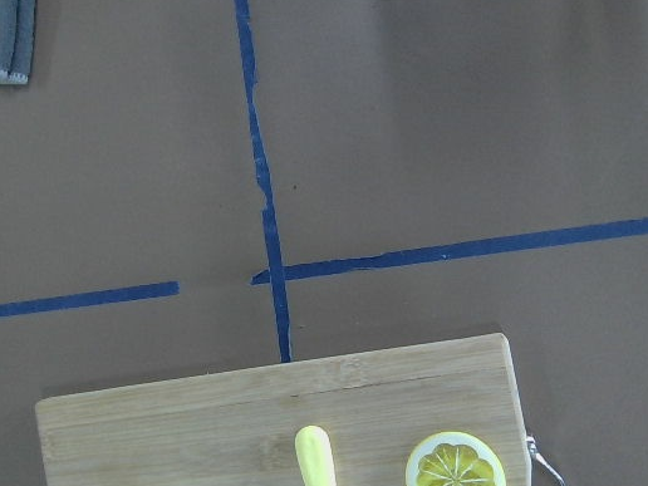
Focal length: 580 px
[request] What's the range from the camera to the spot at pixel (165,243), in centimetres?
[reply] about 41.4 centimetres
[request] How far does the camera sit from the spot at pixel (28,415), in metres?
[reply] about 0.438 metres
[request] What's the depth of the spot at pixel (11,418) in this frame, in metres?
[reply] about 0.441 metres
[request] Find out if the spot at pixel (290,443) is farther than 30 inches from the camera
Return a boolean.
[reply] false
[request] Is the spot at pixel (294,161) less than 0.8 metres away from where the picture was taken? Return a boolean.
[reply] true
